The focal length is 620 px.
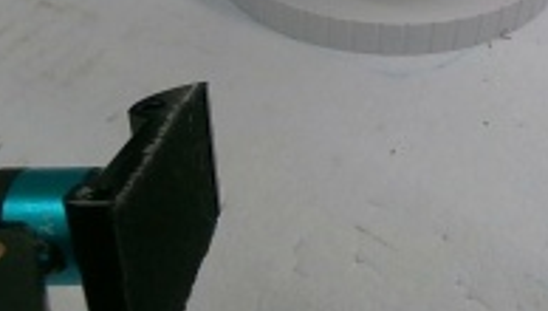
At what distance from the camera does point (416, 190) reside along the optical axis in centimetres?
19.1

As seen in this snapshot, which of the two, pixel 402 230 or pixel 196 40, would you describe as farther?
pixel 196 40

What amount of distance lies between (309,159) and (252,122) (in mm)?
26

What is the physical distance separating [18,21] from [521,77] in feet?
0.66

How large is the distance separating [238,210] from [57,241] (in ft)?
0.35

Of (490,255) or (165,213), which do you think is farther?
(490,255)

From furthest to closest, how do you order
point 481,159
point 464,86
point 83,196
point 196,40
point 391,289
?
1. point 196,40
2. point 464,86
3. point 481,159
4. point 391,289
5. point 83,196

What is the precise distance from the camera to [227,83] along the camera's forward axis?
0.23m

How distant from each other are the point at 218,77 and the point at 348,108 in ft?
0.17

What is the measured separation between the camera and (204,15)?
10.23 inches

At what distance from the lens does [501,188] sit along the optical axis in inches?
7.43

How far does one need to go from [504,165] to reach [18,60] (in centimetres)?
18.5

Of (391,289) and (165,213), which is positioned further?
(391,289)

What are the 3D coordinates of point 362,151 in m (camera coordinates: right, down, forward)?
(0.030, -0.001, 0.204)

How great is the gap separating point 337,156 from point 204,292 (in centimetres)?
6.2

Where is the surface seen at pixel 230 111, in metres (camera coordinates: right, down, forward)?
(-0.015, -0.015, 0.221)

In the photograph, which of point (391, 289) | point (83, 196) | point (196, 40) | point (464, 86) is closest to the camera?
point (83, 196)

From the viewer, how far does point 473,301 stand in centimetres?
16.4

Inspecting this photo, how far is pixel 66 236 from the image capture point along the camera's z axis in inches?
3.44

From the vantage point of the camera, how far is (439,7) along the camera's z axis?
232 mm

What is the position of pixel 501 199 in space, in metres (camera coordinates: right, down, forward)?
(0.072, 0.014, 0.185)

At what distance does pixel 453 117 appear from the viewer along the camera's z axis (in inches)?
8.29

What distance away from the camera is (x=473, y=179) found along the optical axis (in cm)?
19.1
